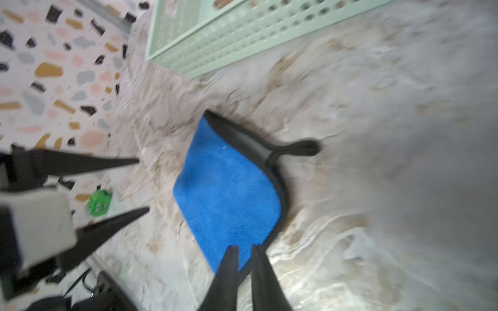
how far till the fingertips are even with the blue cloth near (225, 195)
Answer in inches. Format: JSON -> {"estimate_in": 4.5}
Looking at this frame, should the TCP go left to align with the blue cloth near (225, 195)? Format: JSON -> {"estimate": true}
